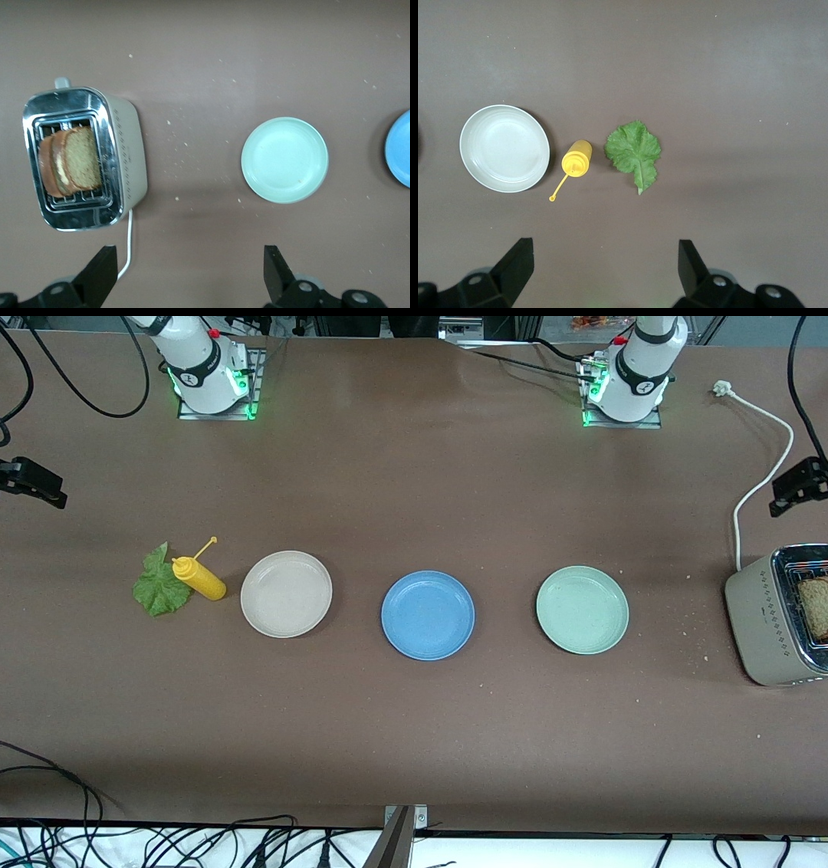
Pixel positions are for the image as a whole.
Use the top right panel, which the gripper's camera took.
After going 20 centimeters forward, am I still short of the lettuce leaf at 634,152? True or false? true
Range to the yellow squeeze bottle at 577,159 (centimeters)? 43.1
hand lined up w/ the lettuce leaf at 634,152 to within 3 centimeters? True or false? false
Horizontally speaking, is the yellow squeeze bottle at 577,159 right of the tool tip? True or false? false
